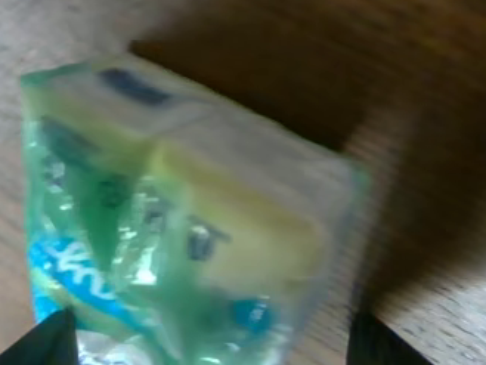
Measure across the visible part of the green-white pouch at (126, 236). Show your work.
Real size ≈ 4.9 cm
Opposite edges: (27, 187), (300, 324)
Size in pixels = √((300 - 27)² + (324 - 187)²) = 305 px
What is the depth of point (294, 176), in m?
0.07
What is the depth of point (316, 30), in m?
0.07
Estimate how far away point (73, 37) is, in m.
0.09
